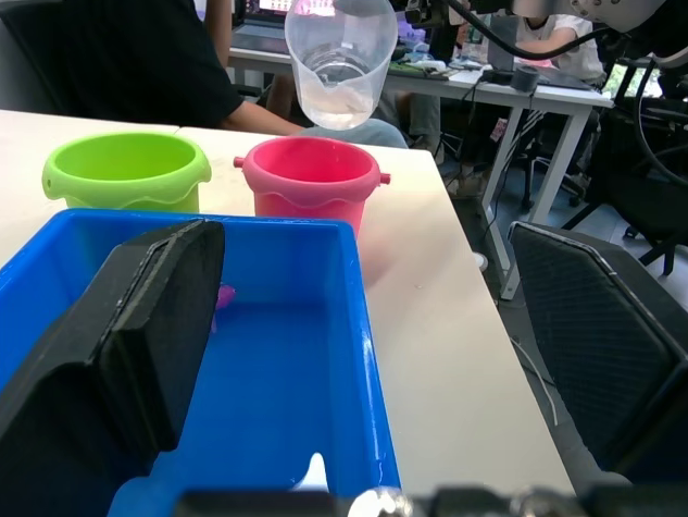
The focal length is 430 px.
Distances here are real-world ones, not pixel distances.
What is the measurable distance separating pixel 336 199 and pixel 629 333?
0.916 ft

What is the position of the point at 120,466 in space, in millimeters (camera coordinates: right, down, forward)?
(-34, 31, 63)

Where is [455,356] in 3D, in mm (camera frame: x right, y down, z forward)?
(84, 74, 323)

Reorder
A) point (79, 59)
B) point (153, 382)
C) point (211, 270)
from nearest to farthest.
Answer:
point (153, 382) → point (211, 270) → point (79, 59)

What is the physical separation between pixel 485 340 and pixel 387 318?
80 mm

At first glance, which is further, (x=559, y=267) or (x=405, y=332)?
(x=405, y=332)

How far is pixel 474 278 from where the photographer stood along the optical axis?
1.356 feet

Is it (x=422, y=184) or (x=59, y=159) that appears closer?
(x=59, y=159)

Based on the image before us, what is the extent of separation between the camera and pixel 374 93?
1.329 feet

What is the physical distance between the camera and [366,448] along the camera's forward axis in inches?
6.60

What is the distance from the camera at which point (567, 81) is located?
4.198 ft

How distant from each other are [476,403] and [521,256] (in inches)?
8.82

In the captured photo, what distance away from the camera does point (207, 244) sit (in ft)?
0.273

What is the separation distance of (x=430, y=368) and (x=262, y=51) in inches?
40.83

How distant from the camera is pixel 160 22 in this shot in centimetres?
82.0

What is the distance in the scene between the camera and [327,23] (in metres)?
0.397

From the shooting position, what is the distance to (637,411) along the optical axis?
0.200 ft

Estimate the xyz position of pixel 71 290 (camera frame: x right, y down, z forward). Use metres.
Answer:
(-0.184, 0.021, 0.284)

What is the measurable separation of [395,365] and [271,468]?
0.119 meters

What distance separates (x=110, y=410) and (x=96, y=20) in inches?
39.79

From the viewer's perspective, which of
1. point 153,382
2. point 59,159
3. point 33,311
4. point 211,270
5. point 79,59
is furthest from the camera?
point 79,59

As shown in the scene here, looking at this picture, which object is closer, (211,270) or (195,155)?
(211,270)

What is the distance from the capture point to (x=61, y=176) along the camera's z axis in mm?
298
